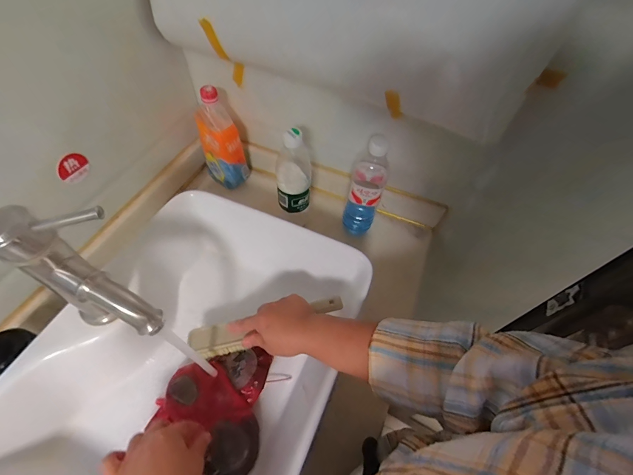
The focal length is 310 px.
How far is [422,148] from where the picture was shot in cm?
52.2

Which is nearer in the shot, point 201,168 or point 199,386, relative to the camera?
point 199,386

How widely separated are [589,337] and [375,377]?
0.220m

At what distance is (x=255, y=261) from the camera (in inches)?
22.04

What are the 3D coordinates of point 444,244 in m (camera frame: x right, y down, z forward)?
(0.293, 0.015, 0.712)

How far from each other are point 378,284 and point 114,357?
0.441 metres

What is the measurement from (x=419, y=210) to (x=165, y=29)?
0.541m

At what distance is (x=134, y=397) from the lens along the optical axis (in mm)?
444

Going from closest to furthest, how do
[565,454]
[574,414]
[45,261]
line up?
1. [565,454]
2. [574,414]
3. [45,261]

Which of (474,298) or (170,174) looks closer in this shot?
(170,174)

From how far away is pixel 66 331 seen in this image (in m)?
0.405

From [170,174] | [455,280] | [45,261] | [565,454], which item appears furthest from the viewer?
[455,280]

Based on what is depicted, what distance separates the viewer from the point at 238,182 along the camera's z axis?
2.271 feet

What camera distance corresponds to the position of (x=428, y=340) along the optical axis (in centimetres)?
31.7

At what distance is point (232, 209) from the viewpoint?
530 millimetres

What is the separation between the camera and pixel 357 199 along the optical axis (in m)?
0.558

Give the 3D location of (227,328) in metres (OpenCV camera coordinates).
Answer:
(-0.128, 0.131, 0.446)

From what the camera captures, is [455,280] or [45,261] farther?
[455,280]

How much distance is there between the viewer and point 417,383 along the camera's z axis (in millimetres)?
311

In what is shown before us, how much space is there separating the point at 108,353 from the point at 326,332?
12.31 inches

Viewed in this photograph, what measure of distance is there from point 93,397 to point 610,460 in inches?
20.73

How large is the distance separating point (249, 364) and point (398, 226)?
404mm

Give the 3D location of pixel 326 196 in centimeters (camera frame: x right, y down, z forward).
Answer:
(2.3, -9.3, 70.5)
